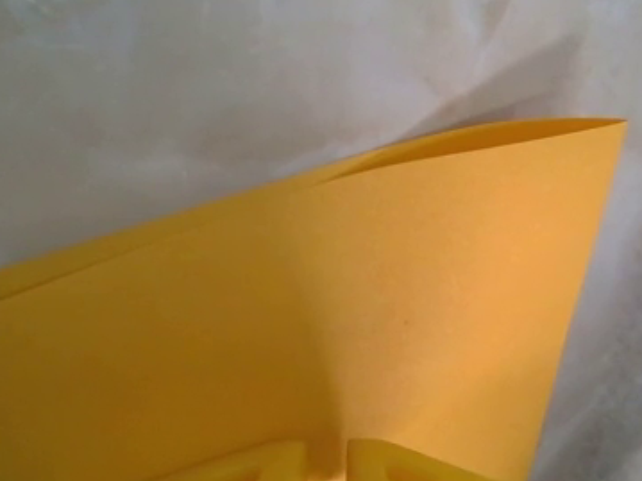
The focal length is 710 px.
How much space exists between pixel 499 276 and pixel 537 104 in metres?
0.03

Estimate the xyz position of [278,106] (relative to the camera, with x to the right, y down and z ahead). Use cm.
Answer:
(-0.4, -1.3, 6.8)

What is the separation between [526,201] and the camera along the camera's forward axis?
102 millimetres

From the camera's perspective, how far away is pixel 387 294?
90 millimetres

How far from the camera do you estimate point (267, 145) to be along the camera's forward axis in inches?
2.72

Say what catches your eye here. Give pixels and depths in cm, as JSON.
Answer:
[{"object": "paper", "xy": [292, 315], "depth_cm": 8.1}]

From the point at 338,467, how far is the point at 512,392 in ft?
0.13

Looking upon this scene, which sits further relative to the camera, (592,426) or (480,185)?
(592,426)

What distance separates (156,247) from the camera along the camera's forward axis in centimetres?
6.6

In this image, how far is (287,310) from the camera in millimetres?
80

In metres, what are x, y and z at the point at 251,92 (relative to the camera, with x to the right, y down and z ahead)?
(-0.007, -0.014, 0.065)

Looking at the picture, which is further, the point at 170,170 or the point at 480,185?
the point at 480,185

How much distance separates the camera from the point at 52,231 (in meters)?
0.06

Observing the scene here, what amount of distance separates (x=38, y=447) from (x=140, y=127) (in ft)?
0.11

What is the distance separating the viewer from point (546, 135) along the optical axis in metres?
0.10

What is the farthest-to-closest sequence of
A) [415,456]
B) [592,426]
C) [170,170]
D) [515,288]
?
1. [592,426]
2. [515,288]
3. [415,456]
4. [170,170]

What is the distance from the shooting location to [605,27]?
0.330 ft

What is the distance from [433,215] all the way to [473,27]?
0.92 inches
